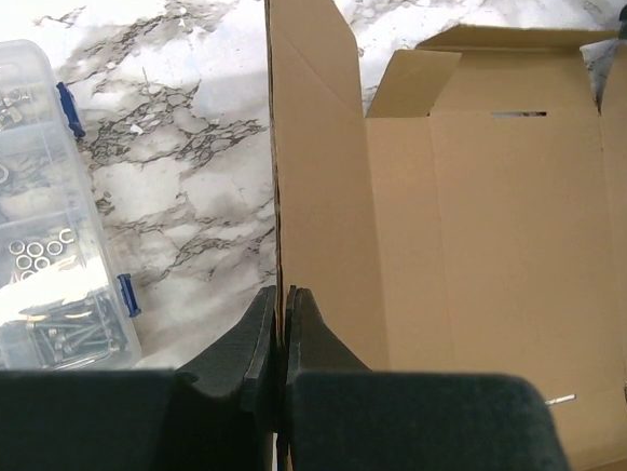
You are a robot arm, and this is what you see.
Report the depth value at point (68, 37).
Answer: Approx. 28.7 cm.
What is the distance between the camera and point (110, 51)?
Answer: Approx. 29.4 cm.
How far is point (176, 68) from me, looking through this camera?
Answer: Approx. 30.5 cm.
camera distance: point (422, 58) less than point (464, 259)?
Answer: Yes.
